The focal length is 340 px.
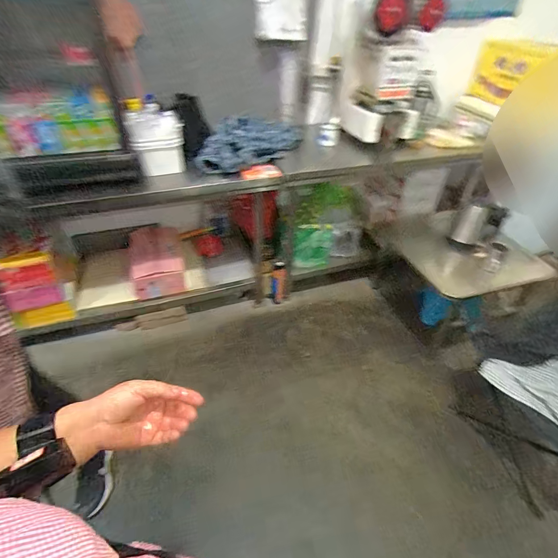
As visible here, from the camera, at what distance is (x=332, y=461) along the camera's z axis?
4.468 feet

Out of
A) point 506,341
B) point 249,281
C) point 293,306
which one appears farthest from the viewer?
point 293,306

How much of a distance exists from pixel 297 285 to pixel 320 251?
0.859 feet

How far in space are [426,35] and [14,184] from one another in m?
1.727

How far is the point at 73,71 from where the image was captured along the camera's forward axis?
3.910 ft

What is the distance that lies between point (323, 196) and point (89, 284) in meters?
1.380

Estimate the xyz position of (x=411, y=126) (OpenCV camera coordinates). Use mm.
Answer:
(672, -777, 1731)

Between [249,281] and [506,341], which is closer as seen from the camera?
[506,341]

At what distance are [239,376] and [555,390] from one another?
130.6 cm

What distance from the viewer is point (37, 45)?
1.106 m

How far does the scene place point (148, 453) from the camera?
132.9 centimetres

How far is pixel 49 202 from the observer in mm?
1224

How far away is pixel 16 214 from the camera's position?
4.218ft

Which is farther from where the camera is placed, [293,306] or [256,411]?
[293,306]

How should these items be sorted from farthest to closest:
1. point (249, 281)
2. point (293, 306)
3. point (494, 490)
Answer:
1. point (293, 306)
2. point (249, 281)
3. point (494, 490)

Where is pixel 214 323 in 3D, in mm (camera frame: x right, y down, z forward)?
(-353, 247, 1880)

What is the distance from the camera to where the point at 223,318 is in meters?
1.890

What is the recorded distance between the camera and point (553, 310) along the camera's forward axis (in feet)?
4.568

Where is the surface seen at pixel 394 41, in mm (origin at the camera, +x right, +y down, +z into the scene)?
(502, -1035, 1483)

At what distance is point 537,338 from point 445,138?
3.508 feet

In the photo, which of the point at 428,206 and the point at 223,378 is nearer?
the point at 223,378

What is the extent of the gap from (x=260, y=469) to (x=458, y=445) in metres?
0.824

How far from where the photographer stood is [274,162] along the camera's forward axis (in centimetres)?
159.4
